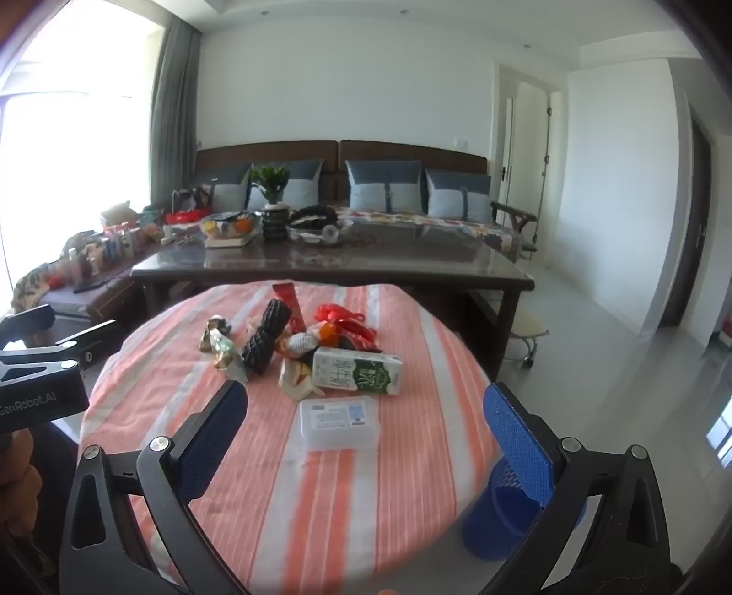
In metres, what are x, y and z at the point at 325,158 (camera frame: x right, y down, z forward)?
(-0.302, -1.168, 2.054)

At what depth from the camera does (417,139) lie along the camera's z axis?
207.1 cm

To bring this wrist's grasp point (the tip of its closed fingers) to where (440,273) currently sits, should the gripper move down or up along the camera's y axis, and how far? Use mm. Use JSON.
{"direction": "up", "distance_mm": 118}

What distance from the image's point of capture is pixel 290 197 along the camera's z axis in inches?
76.28

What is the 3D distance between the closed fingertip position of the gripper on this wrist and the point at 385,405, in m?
0.257

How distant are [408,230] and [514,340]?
77.6 centimetres

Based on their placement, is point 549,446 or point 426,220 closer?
point 549,446

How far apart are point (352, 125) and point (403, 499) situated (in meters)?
2.442

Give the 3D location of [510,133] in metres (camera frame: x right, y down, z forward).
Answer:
(1.804, -2.075, 2.655)

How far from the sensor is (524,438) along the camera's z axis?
0.074m

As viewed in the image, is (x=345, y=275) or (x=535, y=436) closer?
(x=535, y=436)

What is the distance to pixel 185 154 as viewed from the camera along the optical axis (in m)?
1.903

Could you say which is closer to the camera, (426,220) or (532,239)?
(426,220)

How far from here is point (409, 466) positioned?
0.275 metres

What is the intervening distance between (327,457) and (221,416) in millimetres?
238

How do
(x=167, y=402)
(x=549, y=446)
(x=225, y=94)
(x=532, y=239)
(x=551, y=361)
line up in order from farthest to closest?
(x=532, y=239)
(x=225, y=94)
(x=551, y=361)
(x=167, y=402)
(x=549, y=446)

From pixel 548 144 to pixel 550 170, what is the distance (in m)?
0.307

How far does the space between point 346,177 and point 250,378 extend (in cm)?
203.3

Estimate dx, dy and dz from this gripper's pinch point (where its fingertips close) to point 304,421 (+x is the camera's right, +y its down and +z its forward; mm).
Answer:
(-67, 97, 165)

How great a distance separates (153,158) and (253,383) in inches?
92.25

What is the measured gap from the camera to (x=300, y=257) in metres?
0.819

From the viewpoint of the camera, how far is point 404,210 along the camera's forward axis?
6.744 ft

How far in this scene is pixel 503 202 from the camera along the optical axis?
315.6 centimetres

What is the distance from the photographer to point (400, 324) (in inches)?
21.32

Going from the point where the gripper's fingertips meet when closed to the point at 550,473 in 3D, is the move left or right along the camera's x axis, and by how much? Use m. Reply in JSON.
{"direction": "right", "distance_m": 0.052}

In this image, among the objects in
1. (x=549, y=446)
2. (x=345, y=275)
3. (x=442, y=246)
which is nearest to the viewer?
(x=549, y=446)

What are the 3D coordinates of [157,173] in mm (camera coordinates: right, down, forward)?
(-1674, -1055, 1663)
